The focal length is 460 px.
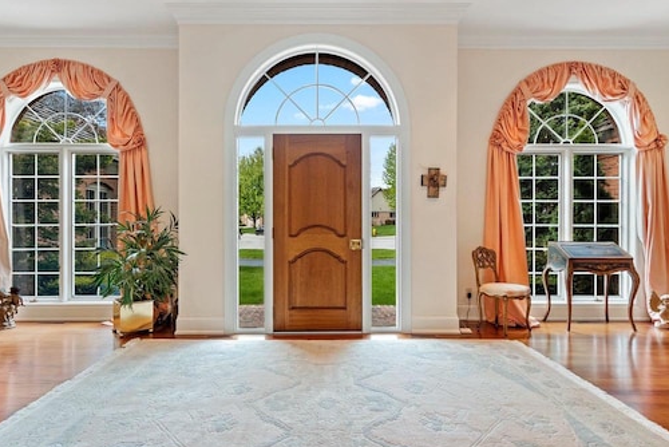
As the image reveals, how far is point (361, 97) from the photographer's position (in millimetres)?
4868

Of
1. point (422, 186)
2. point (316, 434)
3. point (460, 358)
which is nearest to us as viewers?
point (316, 434)

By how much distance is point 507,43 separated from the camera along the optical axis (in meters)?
5.33

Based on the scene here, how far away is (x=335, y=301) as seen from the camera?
4.83m

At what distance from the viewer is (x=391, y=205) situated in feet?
16.2

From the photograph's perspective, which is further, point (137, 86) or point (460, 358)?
point (137, 86)

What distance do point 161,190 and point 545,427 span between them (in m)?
4.40

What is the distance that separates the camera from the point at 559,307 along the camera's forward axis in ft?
18.2

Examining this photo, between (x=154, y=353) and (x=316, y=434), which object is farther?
(x=154, y=353)

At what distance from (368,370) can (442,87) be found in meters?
2.91

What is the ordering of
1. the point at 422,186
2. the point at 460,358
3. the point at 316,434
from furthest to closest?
1. the point at 422,186
2. the point at 460,358
3. the point at 316,434

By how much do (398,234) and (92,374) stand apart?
3056 millimetres

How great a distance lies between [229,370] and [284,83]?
116 inches

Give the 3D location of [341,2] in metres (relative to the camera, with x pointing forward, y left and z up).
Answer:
(4.49, -0.07, 2.19)

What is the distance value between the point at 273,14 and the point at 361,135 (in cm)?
153

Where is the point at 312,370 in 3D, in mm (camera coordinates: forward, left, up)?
(3612, 176, -1143)

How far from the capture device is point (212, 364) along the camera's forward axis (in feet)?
12.2

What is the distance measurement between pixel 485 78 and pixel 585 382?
3426 millimetres

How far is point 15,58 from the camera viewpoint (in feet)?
16.8

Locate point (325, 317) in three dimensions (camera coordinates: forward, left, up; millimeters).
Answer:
(4827, 96, -985)

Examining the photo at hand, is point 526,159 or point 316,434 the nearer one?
point 316,434

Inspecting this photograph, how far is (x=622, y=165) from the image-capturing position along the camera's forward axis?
18.5ft

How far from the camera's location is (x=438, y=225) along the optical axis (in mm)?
4797
